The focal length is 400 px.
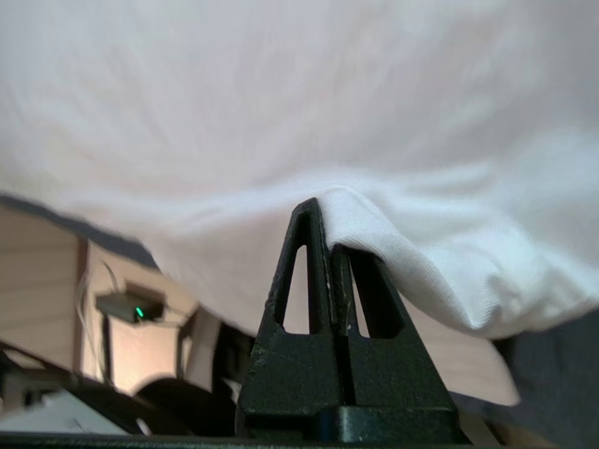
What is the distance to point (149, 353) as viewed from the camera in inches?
49.48

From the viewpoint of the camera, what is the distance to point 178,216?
228 mm

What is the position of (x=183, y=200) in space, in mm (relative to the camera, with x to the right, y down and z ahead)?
(-67, -14, 230)

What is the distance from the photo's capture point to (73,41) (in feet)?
0.950

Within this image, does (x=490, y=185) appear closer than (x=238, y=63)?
Yes

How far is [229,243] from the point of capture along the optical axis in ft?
0.646

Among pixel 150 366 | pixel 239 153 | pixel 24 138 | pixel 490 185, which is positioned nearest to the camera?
pixel 490 185

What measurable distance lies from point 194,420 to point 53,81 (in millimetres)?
357

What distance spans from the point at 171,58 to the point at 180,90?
2.0cm

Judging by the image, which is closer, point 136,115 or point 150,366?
point 136,115

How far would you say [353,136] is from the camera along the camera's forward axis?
0.165 metres

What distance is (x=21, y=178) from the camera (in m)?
0.365

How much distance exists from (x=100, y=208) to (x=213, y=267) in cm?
12.4

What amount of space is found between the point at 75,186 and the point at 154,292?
1030mm

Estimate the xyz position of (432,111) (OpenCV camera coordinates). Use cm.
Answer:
(4.7, -4.0, 14.5)

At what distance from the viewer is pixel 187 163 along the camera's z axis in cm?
22.8

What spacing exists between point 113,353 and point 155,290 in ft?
1.141

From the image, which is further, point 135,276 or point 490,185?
point 135,276

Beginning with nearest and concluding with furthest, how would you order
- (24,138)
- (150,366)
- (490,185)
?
(490,185), (24,138), (150,366)

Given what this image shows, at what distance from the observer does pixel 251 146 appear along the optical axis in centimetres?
20.1

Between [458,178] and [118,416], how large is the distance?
40.0cm

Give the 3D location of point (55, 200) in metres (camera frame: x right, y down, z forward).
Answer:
(-0.202, -0.020, 0.325)

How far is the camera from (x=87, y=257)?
1490mm
